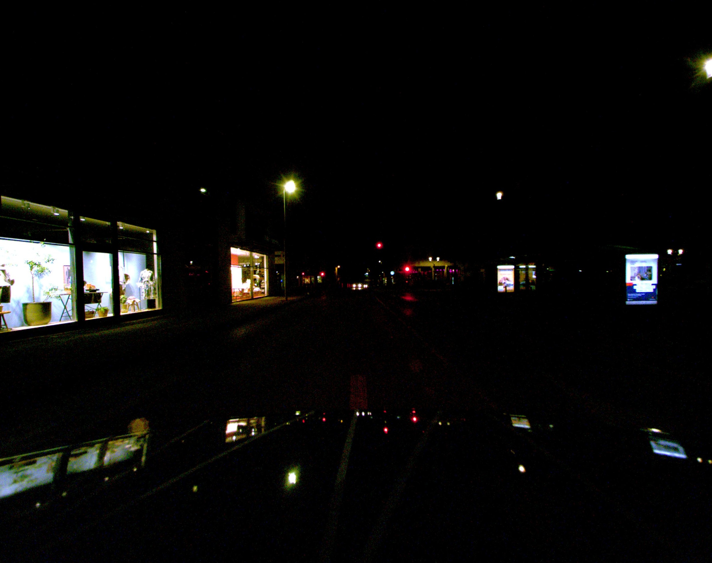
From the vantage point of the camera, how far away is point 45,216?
742 cm

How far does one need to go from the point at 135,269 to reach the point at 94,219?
278cm

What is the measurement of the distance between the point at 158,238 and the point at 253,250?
25.6ft

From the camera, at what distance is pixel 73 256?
7.20 m

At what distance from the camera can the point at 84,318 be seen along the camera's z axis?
7677 mm

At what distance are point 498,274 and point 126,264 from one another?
20550 millimetres

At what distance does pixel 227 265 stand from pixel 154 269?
481cm

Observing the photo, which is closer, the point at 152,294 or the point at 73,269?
the point at 73,269

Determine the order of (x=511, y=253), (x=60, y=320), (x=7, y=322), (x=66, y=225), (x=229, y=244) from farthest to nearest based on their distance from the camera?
(x=511, y=253)
(x=229, y=244)
(x=66, y=225)
(x=60, y=320)
(x=7, y=322)

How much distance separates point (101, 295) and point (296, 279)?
45.1 meters

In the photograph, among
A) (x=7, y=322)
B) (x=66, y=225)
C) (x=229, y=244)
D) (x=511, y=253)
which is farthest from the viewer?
(x=511, y=253)

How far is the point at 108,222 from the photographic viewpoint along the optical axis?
26.8 feet

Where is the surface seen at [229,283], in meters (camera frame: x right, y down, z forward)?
(-7.83, -0.07, 15.35)

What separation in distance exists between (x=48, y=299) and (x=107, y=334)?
65.9 inches

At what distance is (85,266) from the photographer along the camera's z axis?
825 centimetres

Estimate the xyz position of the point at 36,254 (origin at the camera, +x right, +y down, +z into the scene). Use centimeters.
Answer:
(-900, -84, 702)

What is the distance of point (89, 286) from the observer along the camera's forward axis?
839 centimetres

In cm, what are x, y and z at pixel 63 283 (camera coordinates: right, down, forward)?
(-903, -4, 768)

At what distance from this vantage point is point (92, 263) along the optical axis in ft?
27.9

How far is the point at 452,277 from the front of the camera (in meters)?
34.5

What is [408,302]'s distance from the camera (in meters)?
16.7

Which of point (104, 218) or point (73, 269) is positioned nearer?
point (73, 269)

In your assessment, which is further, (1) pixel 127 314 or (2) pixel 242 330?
(1) pixel 127 314
